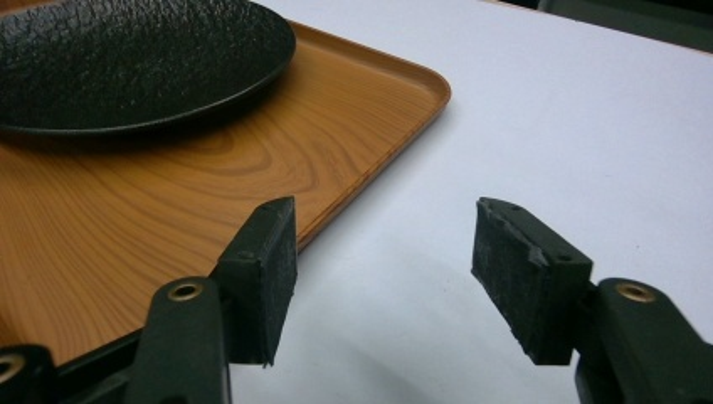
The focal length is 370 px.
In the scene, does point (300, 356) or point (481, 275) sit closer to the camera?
point (481, 275)

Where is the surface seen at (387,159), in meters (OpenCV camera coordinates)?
(0.017, -0.023, 0.195)

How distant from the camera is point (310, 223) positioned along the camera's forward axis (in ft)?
0.565

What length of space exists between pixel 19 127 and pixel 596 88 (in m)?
0.383

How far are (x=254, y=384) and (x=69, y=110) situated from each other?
195mm

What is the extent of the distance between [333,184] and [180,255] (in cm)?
7.9

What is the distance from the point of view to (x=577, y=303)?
70 mm

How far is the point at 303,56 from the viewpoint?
29.2cm

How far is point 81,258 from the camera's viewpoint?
15.3 centimetres

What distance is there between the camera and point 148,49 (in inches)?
10.58

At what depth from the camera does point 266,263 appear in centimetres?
7.2

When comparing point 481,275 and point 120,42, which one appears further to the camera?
point 120,42

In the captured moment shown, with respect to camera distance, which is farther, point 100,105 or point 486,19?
point 486,19

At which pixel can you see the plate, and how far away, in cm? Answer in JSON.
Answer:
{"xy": [133, 58], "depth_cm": 25.9}

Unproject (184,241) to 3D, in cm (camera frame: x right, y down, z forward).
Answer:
(-7.5, 1.8, 16.0)

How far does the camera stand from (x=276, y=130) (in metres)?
0.220

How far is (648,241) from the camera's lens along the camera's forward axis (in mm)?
179

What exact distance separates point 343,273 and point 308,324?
0.027 m
